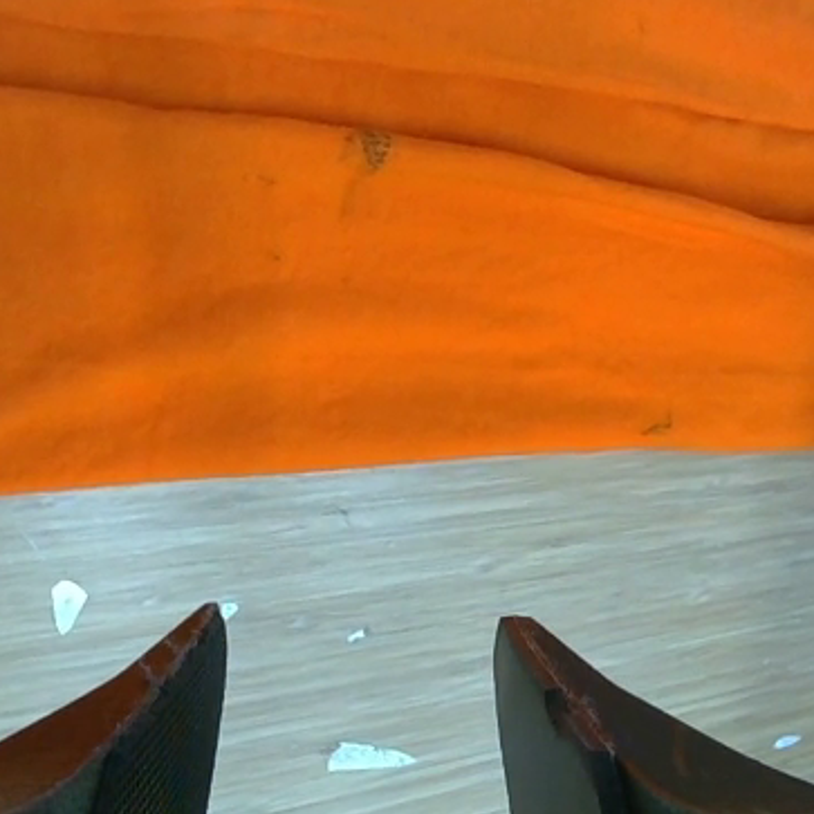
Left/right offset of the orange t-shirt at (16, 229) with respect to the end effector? 3.2 in left.
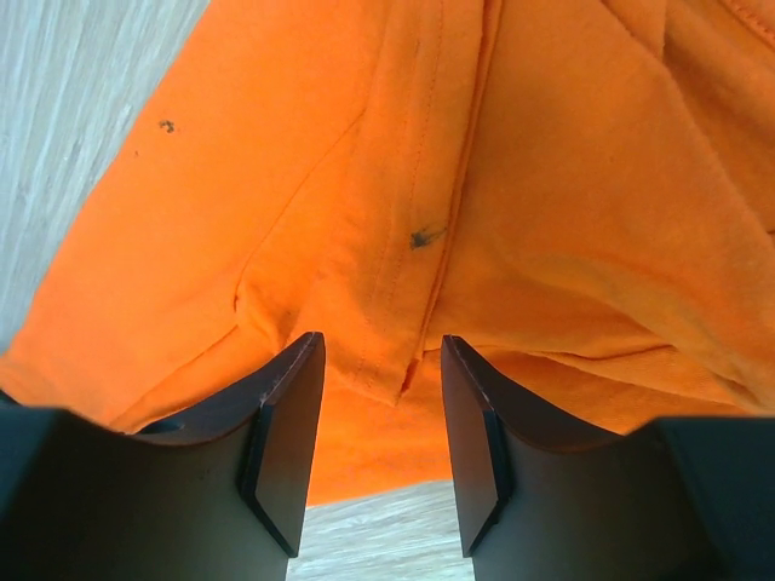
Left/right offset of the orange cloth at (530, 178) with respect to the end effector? 1.7 in right.
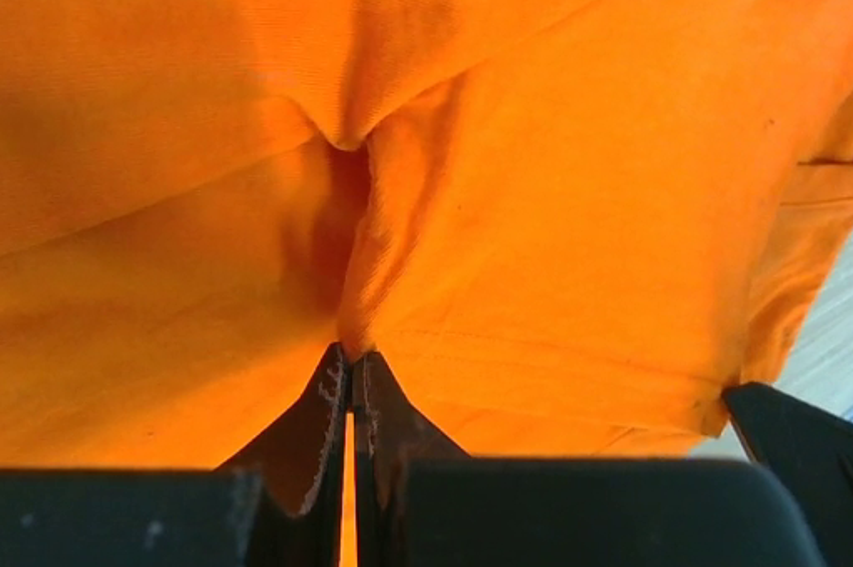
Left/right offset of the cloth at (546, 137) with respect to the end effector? 1.9 in right.
